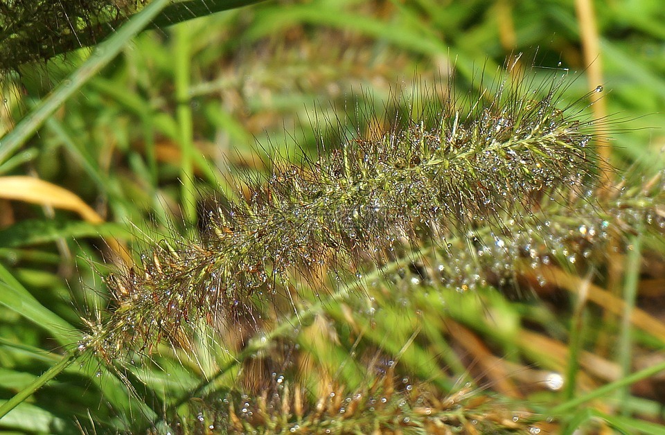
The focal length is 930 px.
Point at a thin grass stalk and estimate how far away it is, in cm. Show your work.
Location: (185, 121)
Edge pixels: (181, 25), (189, 226)
Apparent size = √((189 − 181)² + (226 − 25)²) = 201 px
Actual size ≈ 5.5 cm
Depth = focal length × actual size / apparent size = 930 × 5.5 / 201 = 25.4 cm
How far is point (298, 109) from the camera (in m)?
0.296
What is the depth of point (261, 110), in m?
0.294
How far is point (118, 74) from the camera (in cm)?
27.3
